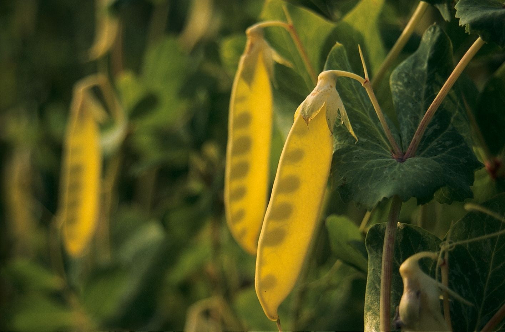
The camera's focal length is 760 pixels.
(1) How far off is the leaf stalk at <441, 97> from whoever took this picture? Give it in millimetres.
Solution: About 244 millimetres.
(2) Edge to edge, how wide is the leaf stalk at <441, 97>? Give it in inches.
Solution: About 0.1 inches.
